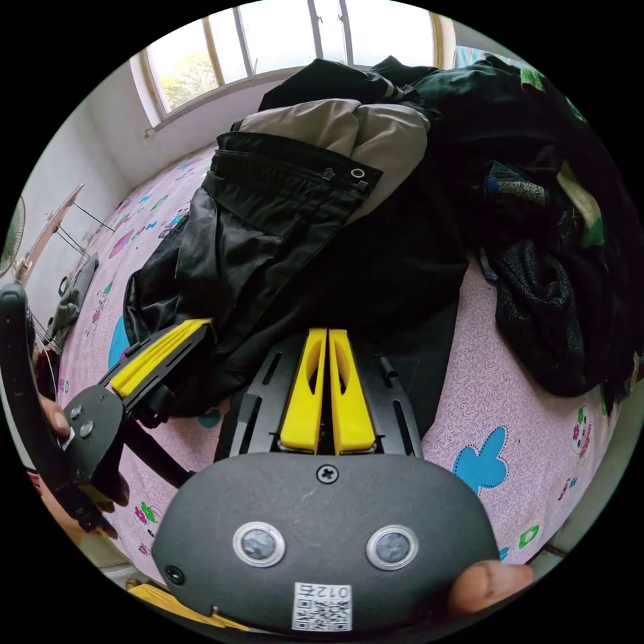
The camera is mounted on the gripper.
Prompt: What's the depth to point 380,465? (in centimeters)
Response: 4.5 centimeters.

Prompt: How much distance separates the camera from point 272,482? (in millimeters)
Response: 40 millimeters.

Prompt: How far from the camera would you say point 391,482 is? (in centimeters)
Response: 4.0 centimeters.

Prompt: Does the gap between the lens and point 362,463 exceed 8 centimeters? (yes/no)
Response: No.

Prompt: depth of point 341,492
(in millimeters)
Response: 39 millimeters.

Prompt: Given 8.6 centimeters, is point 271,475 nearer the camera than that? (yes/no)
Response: Yes.

